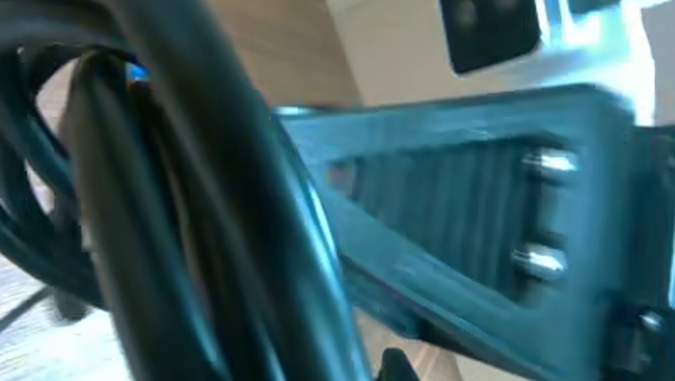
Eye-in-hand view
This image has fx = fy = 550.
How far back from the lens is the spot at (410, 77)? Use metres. Close to 0.916 m.
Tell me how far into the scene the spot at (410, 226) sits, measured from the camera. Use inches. The spot at (410, 226) sits about 4.3 in away.
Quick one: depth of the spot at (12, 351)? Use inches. Its depth is about 13.3 in.
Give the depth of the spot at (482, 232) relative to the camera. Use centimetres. 11.4 cm.
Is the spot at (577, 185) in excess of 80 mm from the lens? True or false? True.
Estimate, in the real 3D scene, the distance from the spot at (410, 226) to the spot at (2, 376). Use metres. Roughly 0.322 m in a straight line.
